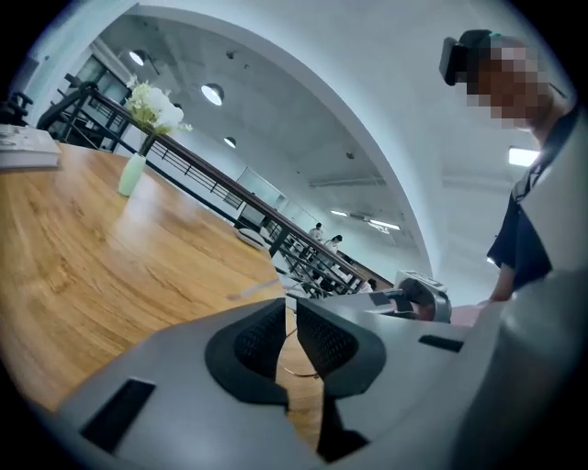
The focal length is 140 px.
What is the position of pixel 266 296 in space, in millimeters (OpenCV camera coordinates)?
(-76, 188, 394)

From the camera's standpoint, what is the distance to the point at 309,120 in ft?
9.442

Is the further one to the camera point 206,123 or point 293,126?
point 206,123

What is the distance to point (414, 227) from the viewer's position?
1.815 metres

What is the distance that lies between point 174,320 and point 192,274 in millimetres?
127

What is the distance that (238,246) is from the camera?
0.590m

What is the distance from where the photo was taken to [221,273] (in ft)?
1.136

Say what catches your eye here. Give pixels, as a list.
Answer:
- glasses (299,372)

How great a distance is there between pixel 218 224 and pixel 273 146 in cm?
530.0

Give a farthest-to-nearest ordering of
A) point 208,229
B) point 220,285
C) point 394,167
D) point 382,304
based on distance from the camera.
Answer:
1. point 394,167
2. point 208,229
3. point 220,285
4. point 382,304

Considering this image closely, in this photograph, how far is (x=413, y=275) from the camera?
14.2 centimetres

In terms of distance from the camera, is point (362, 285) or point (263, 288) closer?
point (263, 288)

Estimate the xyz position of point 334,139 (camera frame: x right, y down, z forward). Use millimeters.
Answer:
(1066, -2365, 3003)

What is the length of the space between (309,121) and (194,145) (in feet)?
15.067

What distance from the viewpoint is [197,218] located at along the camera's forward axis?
528mm

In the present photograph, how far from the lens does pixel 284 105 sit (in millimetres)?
2722

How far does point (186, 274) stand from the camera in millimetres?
247

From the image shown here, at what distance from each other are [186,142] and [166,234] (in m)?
6.570
